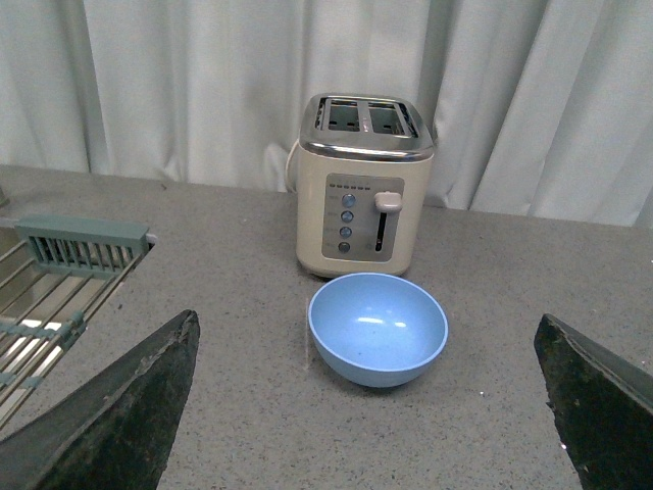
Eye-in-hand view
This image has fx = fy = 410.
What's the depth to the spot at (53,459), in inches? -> 2.2 in
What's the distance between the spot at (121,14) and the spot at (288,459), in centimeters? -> 64.9 cm
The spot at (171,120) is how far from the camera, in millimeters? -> 708 mm
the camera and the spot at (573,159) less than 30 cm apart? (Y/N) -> N
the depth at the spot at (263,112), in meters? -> 0.672 m
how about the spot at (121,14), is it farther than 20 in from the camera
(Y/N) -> Y
